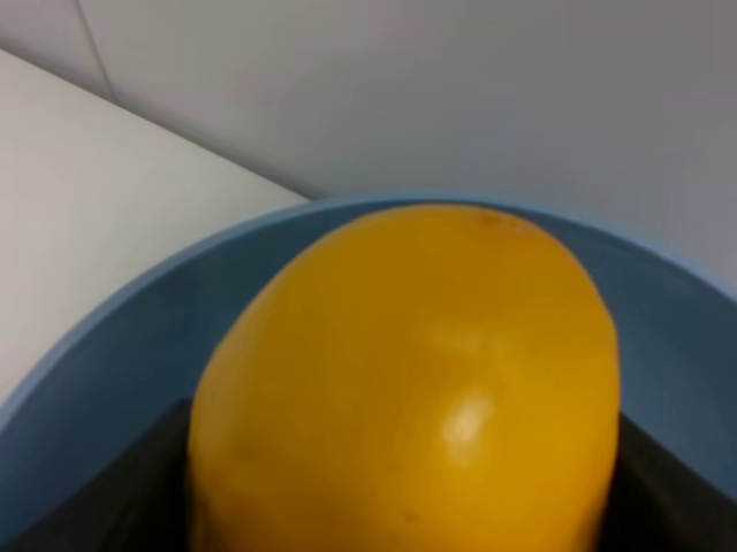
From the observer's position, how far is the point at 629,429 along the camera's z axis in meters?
0.12

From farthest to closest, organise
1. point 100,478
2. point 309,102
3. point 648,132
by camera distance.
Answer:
point 309,102 > point 648,132 > point 100,478

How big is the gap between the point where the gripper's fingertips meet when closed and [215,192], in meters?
0.21

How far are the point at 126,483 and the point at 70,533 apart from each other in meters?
0.01

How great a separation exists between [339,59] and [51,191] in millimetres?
147

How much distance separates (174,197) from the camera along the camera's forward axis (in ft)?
1.01

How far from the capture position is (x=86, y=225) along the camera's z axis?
0.30 metres

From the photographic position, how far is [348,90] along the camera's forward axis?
0.25 m

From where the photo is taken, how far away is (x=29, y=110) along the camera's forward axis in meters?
0.34

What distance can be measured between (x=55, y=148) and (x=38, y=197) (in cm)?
2.9

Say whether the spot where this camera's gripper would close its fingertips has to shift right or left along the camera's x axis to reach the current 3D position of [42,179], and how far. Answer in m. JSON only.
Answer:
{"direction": "left", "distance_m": 0.148}

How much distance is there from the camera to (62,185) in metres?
0.31

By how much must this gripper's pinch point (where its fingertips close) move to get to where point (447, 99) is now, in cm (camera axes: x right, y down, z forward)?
(2.3, -9.1, 11.3)

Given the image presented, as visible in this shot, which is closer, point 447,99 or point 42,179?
point 447,99

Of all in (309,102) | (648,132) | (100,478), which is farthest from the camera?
(309,102)

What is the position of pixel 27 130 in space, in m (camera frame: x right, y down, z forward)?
(-0.158, -0.070, 0.328)

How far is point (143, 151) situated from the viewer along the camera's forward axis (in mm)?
321

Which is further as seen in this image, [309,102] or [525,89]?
[309,102]

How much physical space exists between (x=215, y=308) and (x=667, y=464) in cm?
14.5

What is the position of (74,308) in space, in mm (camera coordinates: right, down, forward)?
(-116, 11, 279)

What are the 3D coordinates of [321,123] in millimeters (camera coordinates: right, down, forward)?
(-18, -63, 279)

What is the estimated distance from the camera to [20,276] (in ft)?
0.93

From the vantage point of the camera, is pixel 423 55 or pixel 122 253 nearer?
pixel 423 55

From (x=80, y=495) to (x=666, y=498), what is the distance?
84 mm

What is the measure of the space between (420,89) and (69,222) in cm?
16.2

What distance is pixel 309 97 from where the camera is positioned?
0.27 metres
